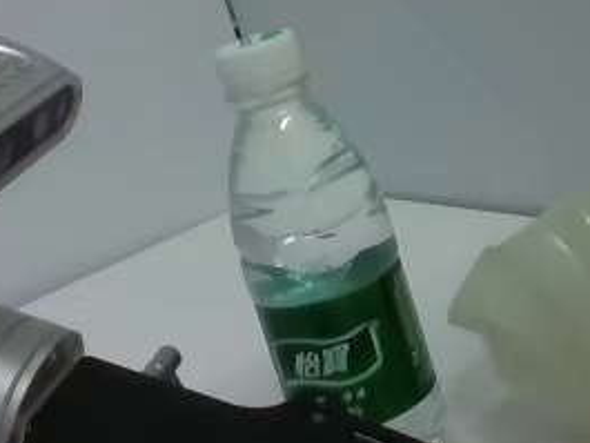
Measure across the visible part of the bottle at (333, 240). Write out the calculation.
Real span ~ 5.8 cm
Edges: (242, 268), (390, 224)
Span in pixels = sqrt((390 - 242)**2 + (268 - 224)**2) = 154 px
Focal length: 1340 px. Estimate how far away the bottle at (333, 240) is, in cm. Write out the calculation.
Distance from the camera = focal length * real span / span in pixels = 1340 * 5.8 / 154 = 50.5 cm
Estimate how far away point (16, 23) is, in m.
0.902
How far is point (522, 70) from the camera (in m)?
0.751
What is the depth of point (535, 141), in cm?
76.6
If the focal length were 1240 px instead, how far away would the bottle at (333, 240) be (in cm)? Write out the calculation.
Distance from the camera = focal length * real span / span in pixels = 1240 * 5.8 / 154 = 46.7 cm
